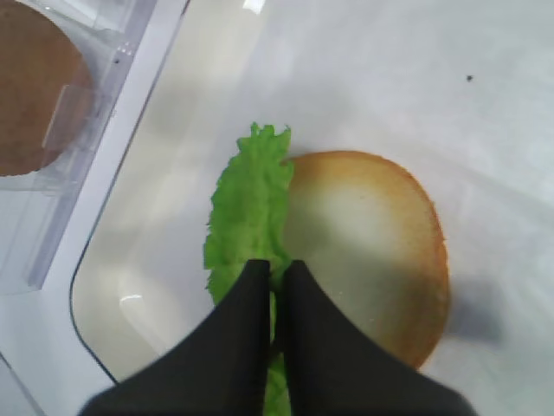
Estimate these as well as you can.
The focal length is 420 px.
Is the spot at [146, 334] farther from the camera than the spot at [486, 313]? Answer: Yes.
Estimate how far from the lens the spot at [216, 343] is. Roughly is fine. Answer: Looks like 3 in.
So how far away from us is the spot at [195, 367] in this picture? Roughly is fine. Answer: That's 3 in.
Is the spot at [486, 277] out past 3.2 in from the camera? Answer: Yes.
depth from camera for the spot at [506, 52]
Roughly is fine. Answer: 6 in or so.
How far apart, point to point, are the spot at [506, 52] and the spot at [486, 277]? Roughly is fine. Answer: Just about 3 in.
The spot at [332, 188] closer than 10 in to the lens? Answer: Yes.
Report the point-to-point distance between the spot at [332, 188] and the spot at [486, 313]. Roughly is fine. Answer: Roughly 3 in.
